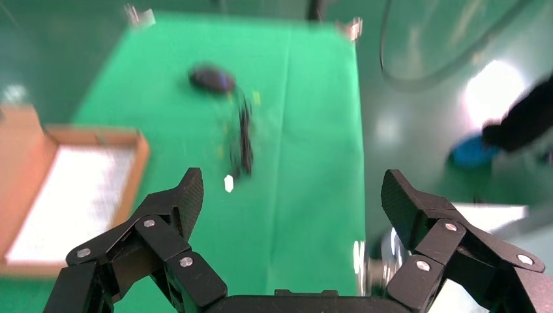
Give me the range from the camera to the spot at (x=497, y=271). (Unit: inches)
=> 3.7 in.
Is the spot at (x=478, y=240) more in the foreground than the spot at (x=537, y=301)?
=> No.
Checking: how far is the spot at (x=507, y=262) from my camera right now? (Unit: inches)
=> 3.5 in.
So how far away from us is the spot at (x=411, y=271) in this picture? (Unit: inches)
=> 3.2 in.
